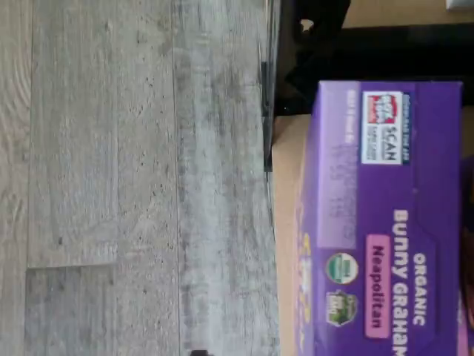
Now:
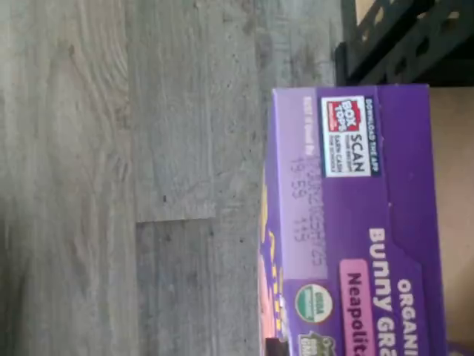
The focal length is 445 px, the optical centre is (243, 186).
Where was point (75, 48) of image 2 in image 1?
out of view
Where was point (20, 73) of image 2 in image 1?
out of view
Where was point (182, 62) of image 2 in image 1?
[89, 88]
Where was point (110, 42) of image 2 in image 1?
[14, 69]
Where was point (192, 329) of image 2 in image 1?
out of view
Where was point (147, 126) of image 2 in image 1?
[46, 159]
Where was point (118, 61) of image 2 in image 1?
[20, 89]
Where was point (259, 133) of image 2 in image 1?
[172, 165]
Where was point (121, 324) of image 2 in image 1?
out of view
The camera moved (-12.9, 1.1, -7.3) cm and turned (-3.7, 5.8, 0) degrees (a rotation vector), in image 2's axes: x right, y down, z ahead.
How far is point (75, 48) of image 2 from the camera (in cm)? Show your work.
Same point in image 1: out of view, so can't triangulate
Depth ≈ 48.6 cm
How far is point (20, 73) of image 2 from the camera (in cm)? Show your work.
Same point in image 1: out of view, so can't triangulate
Depth ≈ 47.9 cm
